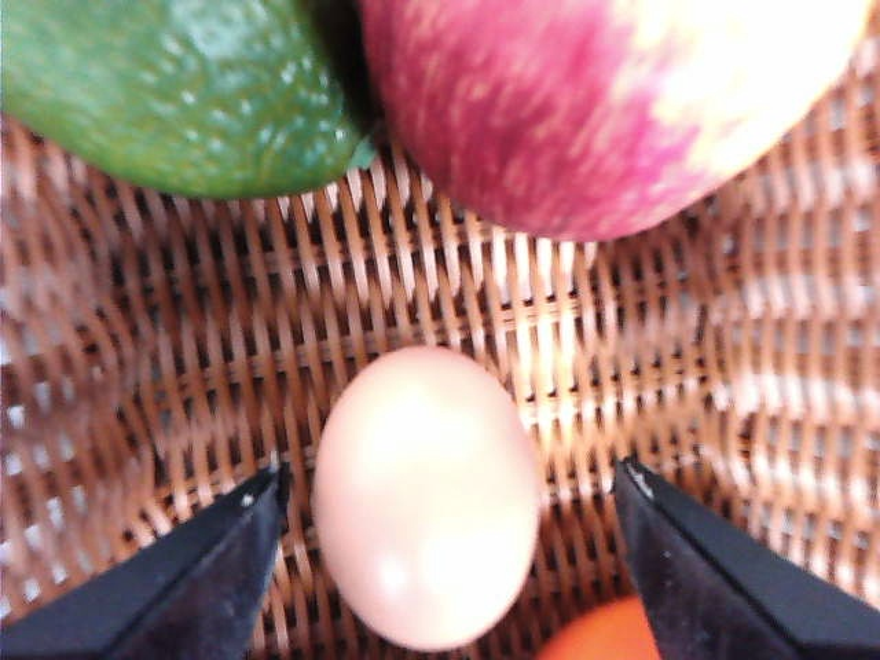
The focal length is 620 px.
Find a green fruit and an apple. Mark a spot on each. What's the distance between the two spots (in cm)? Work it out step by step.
Green fruit: pixel (165, 90), depth ≈ 8.8 cm
Apple: pixel (593, 95), depth ≈ 7.2 cm
Difference in the image plane ≈ 5.7 cm
Depth difference = 8.8 - 7.2 = 1.6 cm
Total distance = √(difference in the image plane² + depth difference²) = √(5.7² + 1.6²) = 5.9 cm
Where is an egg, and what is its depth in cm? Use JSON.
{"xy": [425, 495], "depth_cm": 10.7}
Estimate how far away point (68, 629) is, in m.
0.07
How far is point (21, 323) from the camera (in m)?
0.12
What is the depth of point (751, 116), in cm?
8.0
